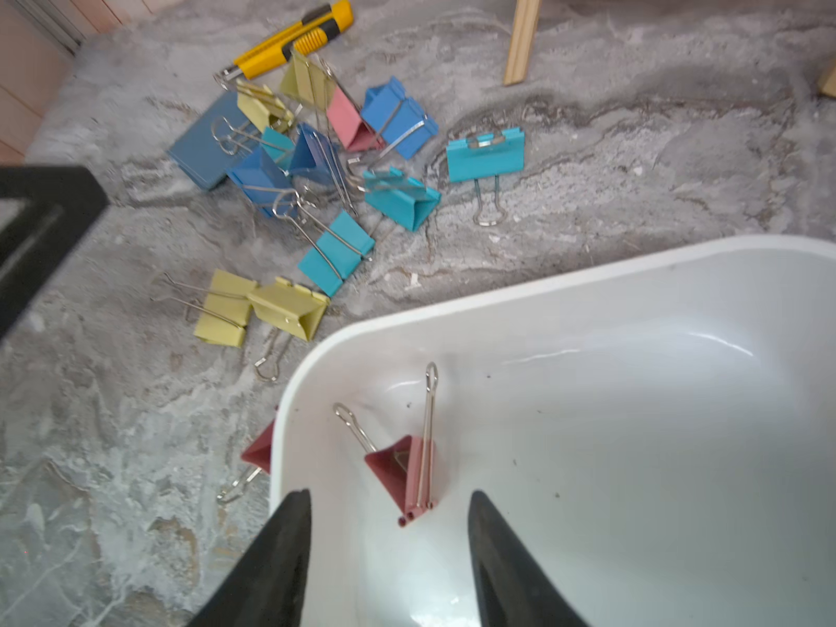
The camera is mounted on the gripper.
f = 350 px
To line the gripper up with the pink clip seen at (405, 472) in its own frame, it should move 7 mm to the right and 50 mm down.
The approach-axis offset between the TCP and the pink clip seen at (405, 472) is 53 mm.
